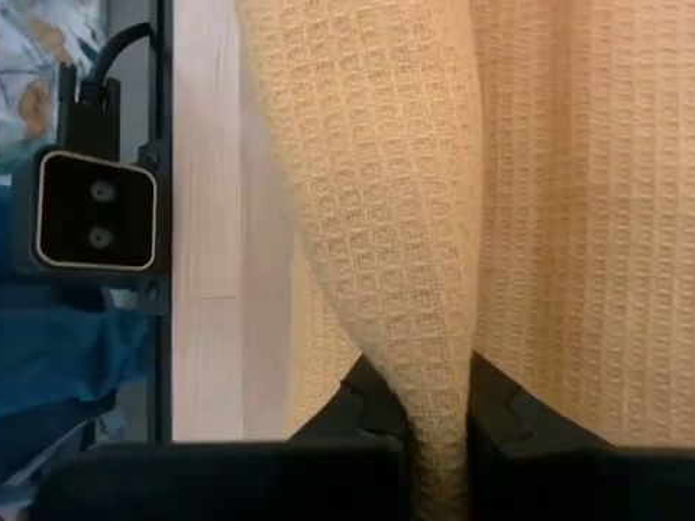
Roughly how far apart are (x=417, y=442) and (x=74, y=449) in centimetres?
106.3

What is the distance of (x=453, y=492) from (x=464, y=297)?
0.031 m

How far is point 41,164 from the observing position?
0.173 metres

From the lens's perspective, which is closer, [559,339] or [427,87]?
[427,87]

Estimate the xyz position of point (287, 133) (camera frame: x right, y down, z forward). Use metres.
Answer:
(-0.011, -0.023, 0.086)

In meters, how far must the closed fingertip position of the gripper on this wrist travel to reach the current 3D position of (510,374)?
0.028

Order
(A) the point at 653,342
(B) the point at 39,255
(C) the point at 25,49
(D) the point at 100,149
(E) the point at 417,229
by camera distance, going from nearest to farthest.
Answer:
(E) the point at 417,229, (A) the point at 653,342, (B) the point at 39,255, (D) the point at 100,149, (C) the point at 25,49

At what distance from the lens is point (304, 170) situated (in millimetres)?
84

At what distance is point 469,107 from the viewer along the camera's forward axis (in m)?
0.083

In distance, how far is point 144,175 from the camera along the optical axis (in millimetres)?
200

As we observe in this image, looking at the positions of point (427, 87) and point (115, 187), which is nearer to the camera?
point (427, 87)

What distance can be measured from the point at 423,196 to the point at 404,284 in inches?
0.60

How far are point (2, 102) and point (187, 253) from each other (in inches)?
78.69

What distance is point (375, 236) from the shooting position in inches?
3.13

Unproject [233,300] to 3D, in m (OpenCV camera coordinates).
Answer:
(-0.044, 0.016, 0.185)

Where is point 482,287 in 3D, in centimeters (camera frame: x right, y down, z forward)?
(3.7, 0.7, 12.4)

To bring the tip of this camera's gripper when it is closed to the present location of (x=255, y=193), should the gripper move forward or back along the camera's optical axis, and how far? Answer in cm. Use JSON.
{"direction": "forward", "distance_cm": 7.4}

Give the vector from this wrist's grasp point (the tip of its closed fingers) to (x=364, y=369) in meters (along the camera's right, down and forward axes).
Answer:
(-0.015, -0.001, -0.028)

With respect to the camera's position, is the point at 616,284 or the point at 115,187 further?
the point at 115,187

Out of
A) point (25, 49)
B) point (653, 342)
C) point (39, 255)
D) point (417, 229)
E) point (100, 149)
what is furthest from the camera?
point (25, 49)

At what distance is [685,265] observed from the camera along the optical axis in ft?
0.320

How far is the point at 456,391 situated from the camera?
0.231ft

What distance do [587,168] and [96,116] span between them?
19.1 cm

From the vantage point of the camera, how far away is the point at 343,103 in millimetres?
82

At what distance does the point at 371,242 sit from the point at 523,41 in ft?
0.273

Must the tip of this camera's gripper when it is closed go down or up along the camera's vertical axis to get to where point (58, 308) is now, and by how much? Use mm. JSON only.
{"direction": "down", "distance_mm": 57}

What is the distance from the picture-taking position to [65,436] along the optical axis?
900 mm
